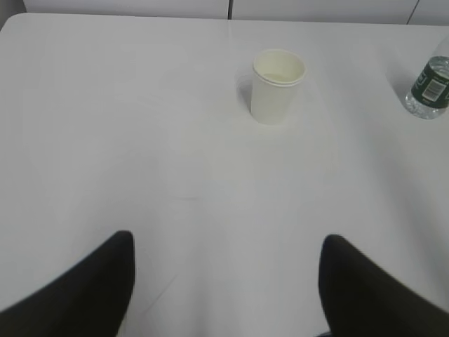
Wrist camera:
Suppose a light puff of air blows the bottle @ (428, 97) slightly toward the camera's left. Do the bottle @ (428, 97) and the cup end up closer together or further apart? closer together
If a pointer landed on the bottle @ (428, 97) when it was meant for the cup, which direction would correct it, right or left? left
